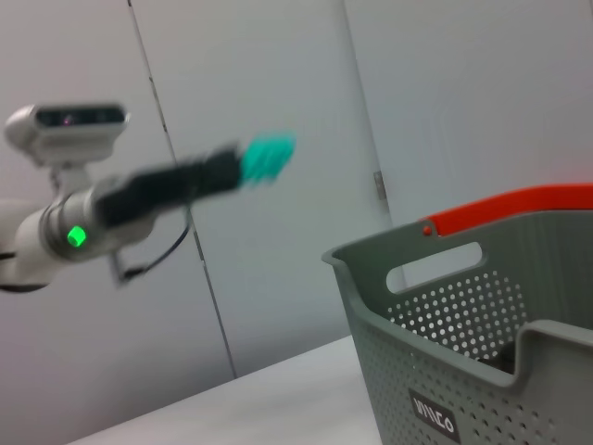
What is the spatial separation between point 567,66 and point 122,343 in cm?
67.9

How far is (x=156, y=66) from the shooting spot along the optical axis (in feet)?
2.622

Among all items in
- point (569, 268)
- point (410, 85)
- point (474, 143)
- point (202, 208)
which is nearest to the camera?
point (569, 268)

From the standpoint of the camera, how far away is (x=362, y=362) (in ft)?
1.614

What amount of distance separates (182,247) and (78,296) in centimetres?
16.1

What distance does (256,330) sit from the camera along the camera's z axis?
0.876 meters

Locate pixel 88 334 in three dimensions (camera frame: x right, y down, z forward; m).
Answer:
(-0.311, 0.160, 0.822)

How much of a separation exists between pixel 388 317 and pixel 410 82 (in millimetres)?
349

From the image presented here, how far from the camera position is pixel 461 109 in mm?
677

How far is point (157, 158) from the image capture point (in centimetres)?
81.5

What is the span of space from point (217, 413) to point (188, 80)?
460mm

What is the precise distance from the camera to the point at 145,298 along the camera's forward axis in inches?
32.84

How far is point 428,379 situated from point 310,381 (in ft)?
1.245

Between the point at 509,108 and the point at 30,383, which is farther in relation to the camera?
the point at 30,383

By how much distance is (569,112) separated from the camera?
54.1 centimetres

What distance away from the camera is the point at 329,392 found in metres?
0.681

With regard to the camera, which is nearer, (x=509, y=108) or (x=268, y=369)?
(x=509, y=108)

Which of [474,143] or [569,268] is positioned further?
[474,143]

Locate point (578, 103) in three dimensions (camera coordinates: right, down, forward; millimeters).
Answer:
(258, -113, 530)

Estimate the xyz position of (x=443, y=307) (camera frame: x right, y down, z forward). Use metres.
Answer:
(0.142, 0.084, 0.567)

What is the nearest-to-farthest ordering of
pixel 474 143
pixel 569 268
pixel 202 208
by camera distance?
pixel 569 268
pixel 474 143
pixel 202 208

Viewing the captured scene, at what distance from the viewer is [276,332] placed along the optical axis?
2.900 feet

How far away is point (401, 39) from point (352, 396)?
0.457 metres
